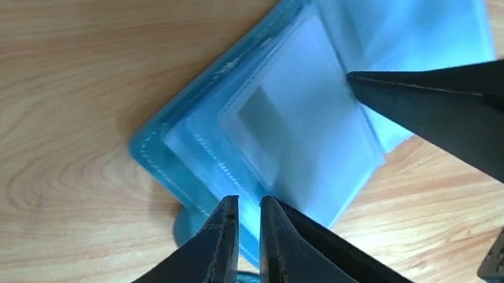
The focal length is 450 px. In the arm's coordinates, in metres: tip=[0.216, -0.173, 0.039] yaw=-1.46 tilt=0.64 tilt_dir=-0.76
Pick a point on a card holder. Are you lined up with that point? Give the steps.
Card holder: pixel (267, 132)
Spot straight below the gripper: (215, 170)
Offset right in the picture ≈ 0.018 m
Offset up in the picture ≈ 0.015 m
Picture right, in the arm's axes = (cos(yaw), sin(yaw)) = (cos(-1.46), sin(-1.46)) = (0.111, -0.994)
Picture up, in the arm's axes = (-sin(yaw), cos(yaw)) = (0.994, 0.111)
Move = offset right * picture right + offset up * picture up = 0.018 * (0.111, -0.994) + 0.015 * (0.994, 0.111) = (0.017, -0.016) m
Target = tip + move = (0.216, -0.173) + (0.017, -0.016) = (0.233, -0.189) m
Distance to move = sqrt(0.017^2 + (-0.016)^2) = 0.023 m
Lined up (within 0.02 m)? 0.023 >= 0.02, so no
